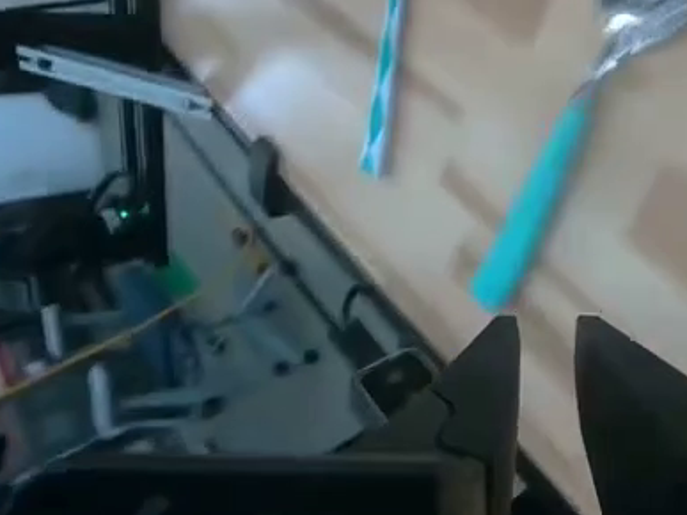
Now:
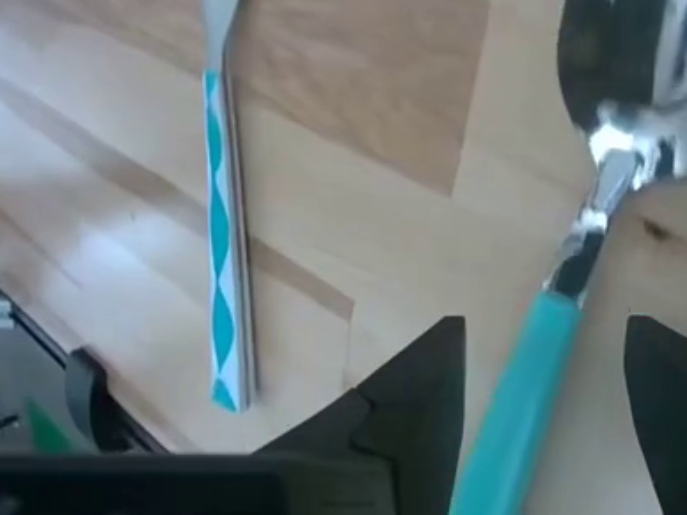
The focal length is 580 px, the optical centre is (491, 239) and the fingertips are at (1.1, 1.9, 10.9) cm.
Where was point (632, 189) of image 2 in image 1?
[629, 52]
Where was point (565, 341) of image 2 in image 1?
[576, 132]
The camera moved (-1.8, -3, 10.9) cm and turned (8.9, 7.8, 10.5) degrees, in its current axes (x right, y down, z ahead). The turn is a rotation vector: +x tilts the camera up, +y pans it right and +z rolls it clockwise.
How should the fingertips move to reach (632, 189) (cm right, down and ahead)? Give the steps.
Same point in image 1: (629, 52)
Lens distortion: small
With the camera's turn undone = (629, 52) rotated by (-8.9, -7.8, -10.5) degrees = (518, 136)
Parallax in x = 518 - 632 = -114 px
Pixels from centre = 518 - 491 = 27 px
Depth = (focal length × move right - pixels from centre × move ahead) / parallax = (580 × (-1.8) - 27 × 10.9) / (-114) = (-1044 - 294.3) / (-114) = -1338.3 / (-114) = 11.7 cm
Right of the camera = (x - centre x) × depth / focal length = (632 - 491) × 11.7 / 580 = 2.8 cm
Down from the camera = (y - centre y) × depth / focal length = (189 - 239) × 11.7 / 580 = -1.0 cm
Offset = (right, down, depth) - fingertips = (2.8, -1.0, 11.7) - (1.1, 1.9, 10.9) = (1.7, -2.9, 0.8) cm
Between the fingers? no
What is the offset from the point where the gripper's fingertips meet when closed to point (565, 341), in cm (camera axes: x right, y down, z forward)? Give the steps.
Same point in image 1: (576, 132)
Lens distortion: small
With the camera's turn undone = (576, 132) rotated by (-8.9, -7.8, -10.5) degrees = (484, 217)
Parallax in y = 217 - 341 = -124 px
Pixels from centre = 217 - 239 = -22 px
Depth = (focal length × move down - pixels from centre × move ahead) / parallax = (580 × (-3) - (-22) × 10.9) / (-124) = (-1740 - (-239.8)) / (-124) = -1500.2 / (-124) = 12.1 cm
Right of the camera = (x - centre x) × depth / focal length = (565 - 491) × 12.1 / 580 = 1.5 cm
Down from the camera = (y - centre y) × depth / focal length = (341 - 239) × 12.1 / 580 = 2.1 cm
Offset = (right, down, depth) - fingertips = (1.5, 2.1, 12.1) - (1.1, 1.9, 10.9) = (0.4, 0.2, 1.2) cm
Between the fingers? maybe
